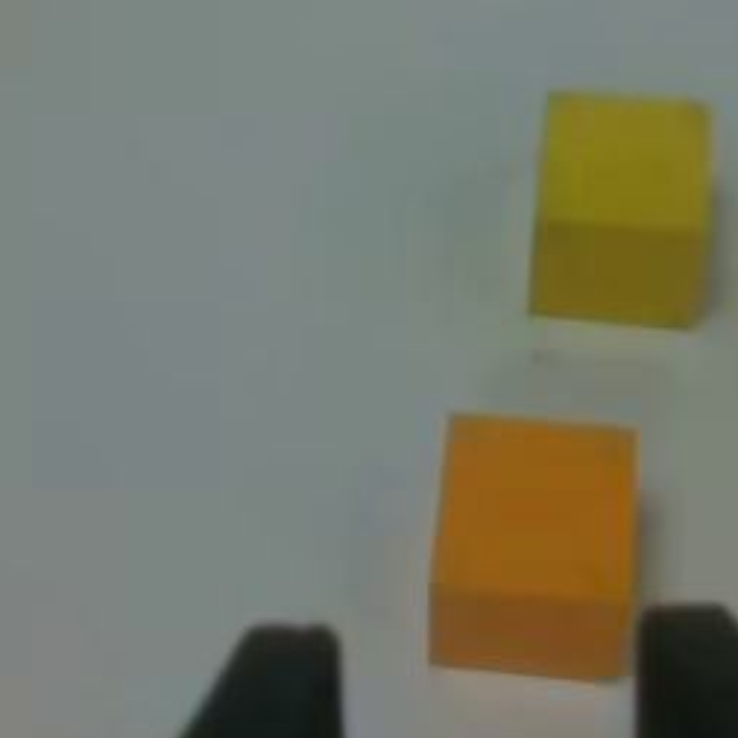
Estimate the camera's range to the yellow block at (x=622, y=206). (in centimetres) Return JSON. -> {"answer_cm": 41.3}
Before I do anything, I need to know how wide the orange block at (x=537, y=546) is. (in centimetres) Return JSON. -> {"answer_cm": 4.0}
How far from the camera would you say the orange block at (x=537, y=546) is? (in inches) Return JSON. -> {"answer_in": 14.3}
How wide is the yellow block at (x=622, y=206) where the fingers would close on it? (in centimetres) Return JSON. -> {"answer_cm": 4.0}
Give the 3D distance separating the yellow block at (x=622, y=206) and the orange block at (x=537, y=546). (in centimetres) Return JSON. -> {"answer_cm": 9.0}
